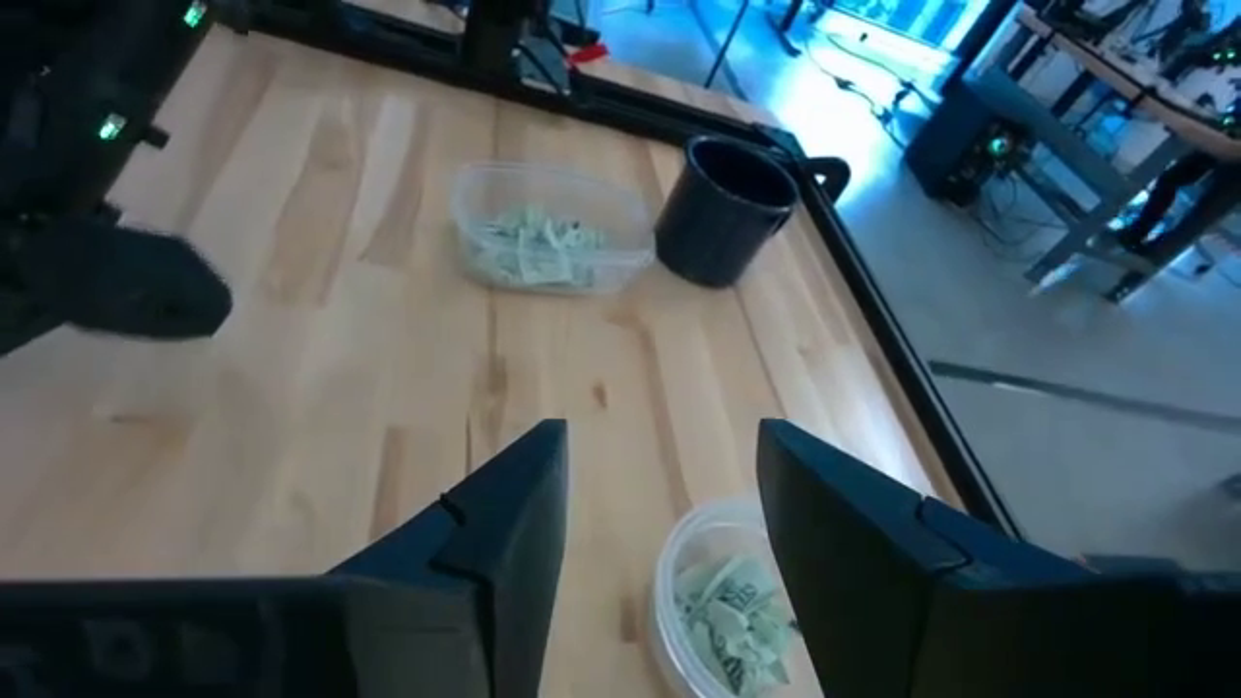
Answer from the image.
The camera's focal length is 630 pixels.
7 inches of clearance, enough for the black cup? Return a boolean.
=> true
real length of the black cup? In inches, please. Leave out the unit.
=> 4.9
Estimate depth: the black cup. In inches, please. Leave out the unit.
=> 18.5
